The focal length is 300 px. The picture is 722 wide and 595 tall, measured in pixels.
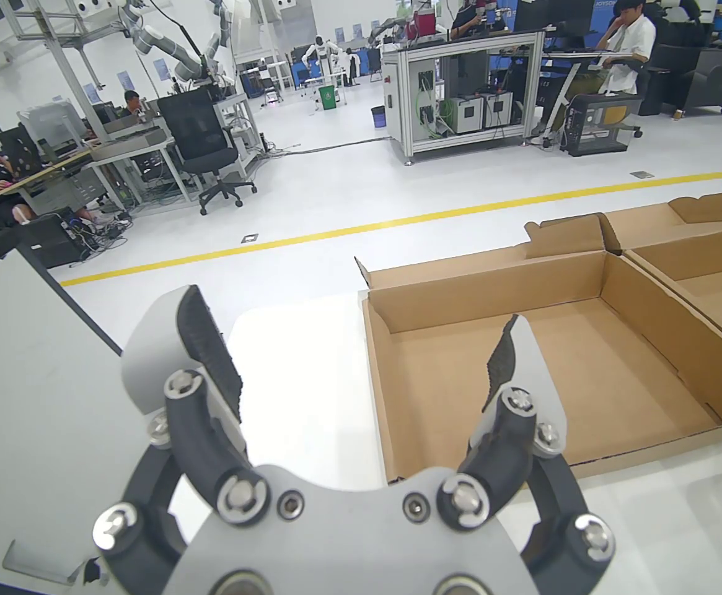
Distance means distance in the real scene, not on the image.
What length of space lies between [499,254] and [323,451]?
1.668 ft

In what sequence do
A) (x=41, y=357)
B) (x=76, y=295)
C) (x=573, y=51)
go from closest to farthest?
(x=41, y=357) → (x=76, y=295) → (x=573, y=51)

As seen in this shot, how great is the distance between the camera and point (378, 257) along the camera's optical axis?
185.7 centimetres

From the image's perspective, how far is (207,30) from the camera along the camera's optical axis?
370.2cm

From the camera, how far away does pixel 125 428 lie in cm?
49.4

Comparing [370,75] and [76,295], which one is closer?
[76,295]

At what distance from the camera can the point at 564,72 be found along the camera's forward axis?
259.3 centimetres

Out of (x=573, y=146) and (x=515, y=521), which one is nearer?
(x=515, y=521)

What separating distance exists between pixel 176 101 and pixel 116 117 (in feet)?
7.27

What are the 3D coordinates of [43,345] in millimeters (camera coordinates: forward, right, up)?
(378, -450, -68)

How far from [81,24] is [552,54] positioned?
505.6 centimetres

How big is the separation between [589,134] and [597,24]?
1219 mm

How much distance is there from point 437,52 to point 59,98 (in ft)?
16.03

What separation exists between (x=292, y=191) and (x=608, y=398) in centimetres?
300.9

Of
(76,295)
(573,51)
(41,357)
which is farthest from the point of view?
(573,51)

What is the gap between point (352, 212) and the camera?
2.36 meters

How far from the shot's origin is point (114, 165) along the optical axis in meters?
3.22

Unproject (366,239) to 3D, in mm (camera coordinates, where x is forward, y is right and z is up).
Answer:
(2027, 38, 396)

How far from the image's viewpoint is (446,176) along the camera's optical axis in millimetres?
2577

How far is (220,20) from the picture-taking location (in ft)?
11.36

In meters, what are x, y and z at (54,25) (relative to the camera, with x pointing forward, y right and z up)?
(2.859, -3.538, 3.167)

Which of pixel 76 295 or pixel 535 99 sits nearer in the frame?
pixel 76 295

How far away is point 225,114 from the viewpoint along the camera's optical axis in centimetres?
317.7
